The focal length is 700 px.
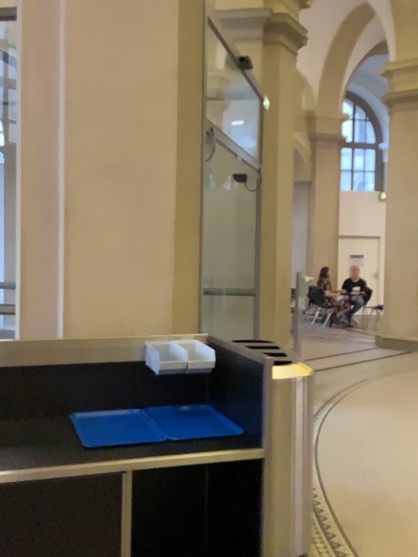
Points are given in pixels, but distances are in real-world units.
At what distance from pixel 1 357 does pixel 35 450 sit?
511 millimetres

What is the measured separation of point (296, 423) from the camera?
3367 mm

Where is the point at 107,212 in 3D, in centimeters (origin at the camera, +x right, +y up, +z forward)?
(-47, 31, 323)

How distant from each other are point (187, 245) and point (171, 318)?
39 cm

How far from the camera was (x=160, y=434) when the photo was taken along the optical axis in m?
2.80

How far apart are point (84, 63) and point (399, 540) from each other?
2969mm

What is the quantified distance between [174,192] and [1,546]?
1810mm

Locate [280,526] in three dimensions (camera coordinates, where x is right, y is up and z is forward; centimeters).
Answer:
(34, -120, 340)

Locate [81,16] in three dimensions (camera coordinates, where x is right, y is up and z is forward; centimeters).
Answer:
(-58, 119, 318)

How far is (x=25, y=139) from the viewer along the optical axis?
339 cm

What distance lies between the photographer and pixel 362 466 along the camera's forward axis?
16.3ft

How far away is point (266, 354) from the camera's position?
11.9 feet

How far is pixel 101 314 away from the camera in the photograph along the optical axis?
3262 millimetres

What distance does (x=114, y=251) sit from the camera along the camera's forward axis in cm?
325

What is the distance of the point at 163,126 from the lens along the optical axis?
134 inches

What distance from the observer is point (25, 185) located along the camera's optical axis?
3392 millimetres
